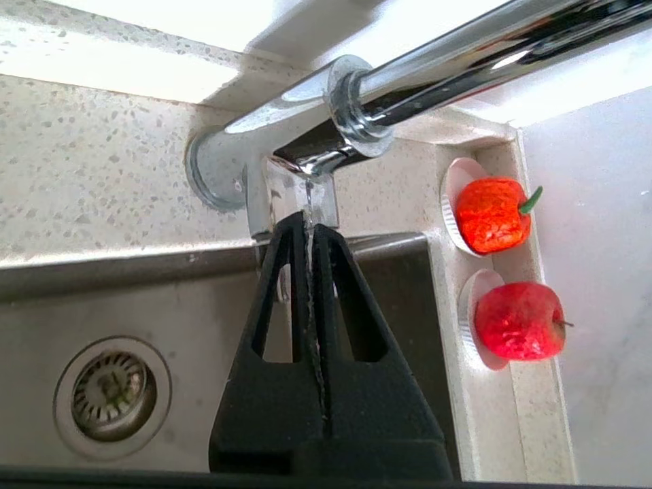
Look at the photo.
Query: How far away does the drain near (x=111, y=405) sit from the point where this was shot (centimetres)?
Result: Roughly 43.5 cm.
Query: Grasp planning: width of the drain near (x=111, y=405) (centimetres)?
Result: Roughly 11.4 cm.
